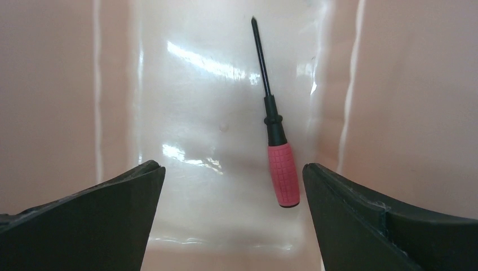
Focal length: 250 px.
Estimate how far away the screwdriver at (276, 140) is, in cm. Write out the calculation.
True span: about 16.0 cm
Edge pixels: (251, 22), (291, 207)
Span in pixels = sqrt((291 - 251)^2 + (207 - 22)^2) = 189 px
Depth = focal length * true span / span in pixels = 250 * 16.0 / 189 = 21.2 cm
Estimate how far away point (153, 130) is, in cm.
21.7
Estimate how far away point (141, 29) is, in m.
0.20
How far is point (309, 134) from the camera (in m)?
0.21
